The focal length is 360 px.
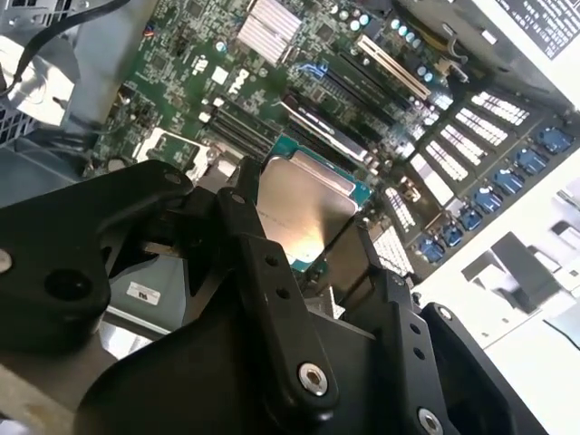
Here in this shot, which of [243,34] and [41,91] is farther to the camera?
[243,34]

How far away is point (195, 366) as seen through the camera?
64 millimetres

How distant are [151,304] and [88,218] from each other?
291mm

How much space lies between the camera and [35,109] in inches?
11.02

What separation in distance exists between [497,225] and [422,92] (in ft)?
0.499

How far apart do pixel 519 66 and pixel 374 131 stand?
15.7 cm

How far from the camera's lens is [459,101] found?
0.358 m

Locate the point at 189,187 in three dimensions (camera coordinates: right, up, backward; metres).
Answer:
(-0.030, 0.009, -0.108)

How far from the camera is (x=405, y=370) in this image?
7.5 cm

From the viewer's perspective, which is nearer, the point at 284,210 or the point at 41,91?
the point at 284,210

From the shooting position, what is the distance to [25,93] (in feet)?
0.895

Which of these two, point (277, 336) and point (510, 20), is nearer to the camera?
point (277, 336)

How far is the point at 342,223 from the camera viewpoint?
149 mm

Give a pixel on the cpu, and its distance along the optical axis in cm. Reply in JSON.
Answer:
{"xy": [304, 207], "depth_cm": 14.5}

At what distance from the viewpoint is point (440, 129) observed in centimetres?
36.7

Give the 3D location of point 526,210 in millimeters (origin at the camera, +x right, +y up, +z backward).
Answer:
(169, 5, -253)

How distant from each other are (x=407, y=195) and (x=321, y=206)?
0.774ft

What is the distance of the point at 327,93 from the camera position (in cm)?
35.4
